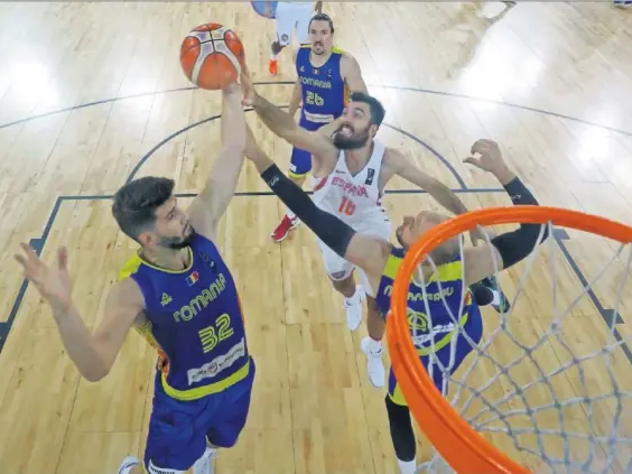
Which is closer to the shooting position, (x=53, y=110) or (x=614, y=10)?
(x=53, y=110)

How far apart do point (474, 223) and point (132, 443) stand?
2504 mm

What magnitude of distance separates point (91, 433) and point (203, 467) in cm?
88

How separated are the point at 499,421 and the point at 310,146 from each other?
2037 millimetres

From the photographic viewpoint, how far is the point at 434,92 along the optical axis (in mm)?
7800

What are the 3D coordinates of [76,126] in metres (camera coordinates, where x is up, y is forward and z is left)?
(1.29, 6.80, 2.78)

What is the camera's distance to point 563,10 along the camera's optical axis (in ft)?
34.3

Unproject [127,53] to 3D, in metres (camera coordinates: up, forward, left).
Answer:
(2.73, 8.69, 2.81)

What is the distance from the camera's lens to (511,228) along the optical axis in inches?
208

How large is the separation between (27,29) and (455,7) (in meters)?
7.30

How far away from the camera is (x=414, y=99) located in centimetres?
761

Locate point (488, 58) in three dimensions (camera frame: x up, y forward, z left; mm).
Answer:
(2677, 8746, -2585)

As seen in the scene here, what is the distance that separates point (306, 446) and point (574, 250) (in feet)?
9.97

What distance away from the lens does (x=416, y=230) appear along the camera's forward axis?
9.25 ft

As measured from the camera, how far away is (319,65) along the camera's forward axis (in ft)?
15.9

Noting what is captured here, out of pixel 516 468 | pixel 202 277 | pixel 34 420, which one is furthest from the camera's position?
pixel 34 420

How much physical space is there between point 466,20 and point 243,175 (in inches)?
241

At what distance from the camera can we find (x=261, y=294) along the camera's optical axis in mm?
4687

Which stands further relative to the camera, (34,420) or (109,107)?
(109,107)

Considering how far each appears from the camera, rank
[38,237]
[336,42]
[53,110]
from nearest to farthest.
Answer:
[38,237] → [53,110] → [336,42]

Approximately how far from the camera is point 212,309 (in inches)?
101

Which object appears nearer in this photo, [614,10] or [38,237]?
[38,237]

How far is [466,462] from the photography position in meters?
1.72
